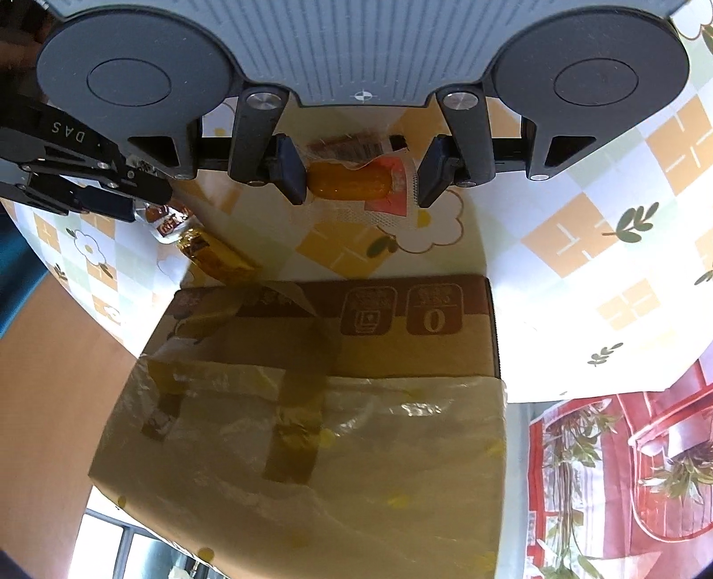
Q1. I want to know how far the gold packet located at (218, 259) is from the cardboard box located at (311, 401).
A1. 0.135 m

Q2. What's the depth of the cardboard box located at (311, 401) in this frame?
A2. 0.179 m

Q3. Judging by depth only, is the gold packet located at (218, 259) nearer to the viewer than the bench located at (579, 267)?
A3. no

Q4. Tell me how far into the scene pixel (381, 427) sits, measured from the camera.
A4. 0.161 m

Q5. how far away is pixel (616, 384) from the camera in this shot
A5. 0.316 m

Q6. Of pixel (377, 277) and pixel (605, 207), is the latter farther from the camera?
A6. no

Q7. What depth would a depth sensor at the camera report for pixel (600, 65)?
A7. 0.040 m

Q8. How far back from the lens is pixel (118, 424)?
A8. 0.193 m

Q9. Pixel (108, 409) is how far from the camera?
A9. 0.466 m

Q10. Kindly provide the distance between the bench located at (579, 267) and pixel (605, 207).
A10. 0.053 m

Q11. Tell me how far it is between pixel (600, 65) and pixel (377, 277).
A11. 0.213 m

